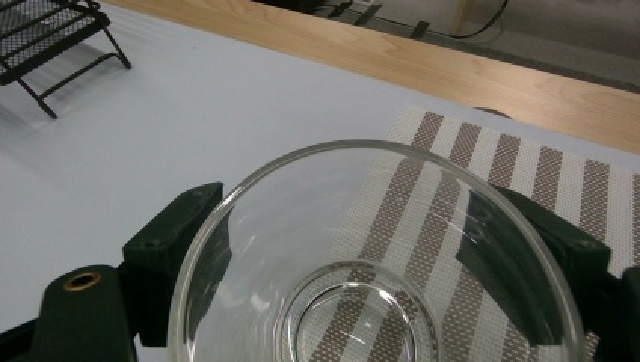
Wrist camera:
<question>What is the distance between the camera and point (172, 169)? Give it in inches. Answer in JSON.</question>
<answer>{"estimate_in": 7.5}</answer>
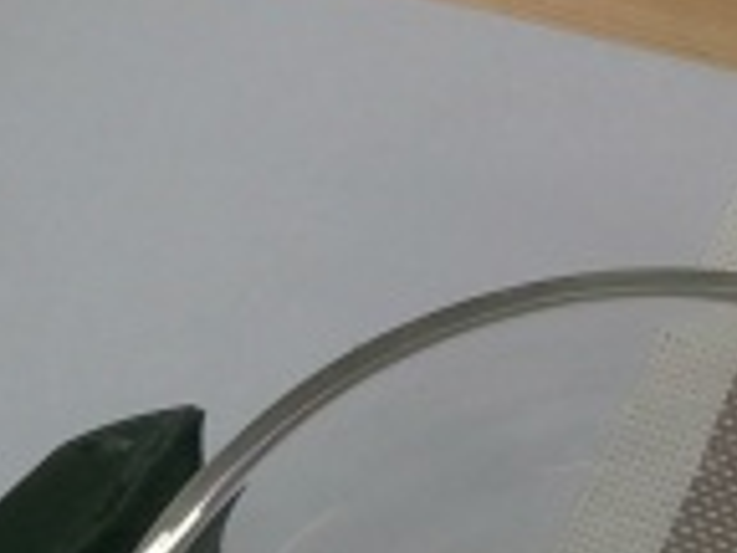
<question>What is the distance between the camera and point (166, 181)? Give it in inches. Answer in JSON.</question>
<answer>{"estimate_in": 8.8}</answer>
